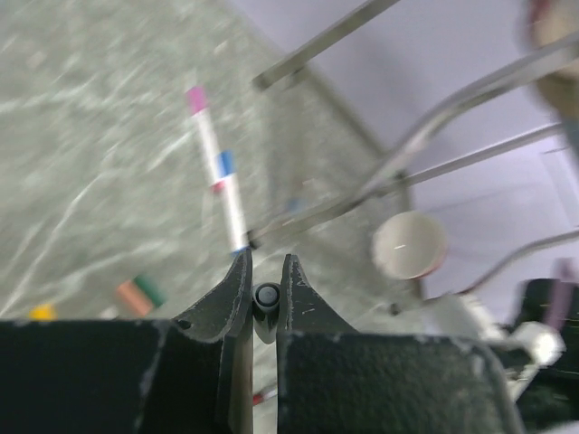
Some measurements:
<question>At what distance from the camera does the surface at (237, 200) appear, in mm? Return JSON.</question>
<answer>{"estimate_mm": 418}</answer>
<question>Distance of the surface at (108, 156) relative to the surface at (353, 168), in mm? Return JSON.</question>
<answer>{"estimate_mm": 507}</answer>
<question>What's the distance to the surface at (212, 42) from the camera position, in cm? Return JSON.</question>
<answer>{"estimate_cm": 47.3}</answer>
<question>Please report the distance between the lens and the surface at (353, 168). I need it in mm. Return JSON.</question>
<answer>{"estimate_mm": 720}</answer>
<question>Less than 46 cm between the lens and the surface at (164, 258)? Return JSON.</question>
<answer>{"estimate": true}</answer>
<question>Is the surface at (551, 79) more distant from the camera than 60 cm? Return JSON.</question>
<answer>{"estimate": false}</answer>
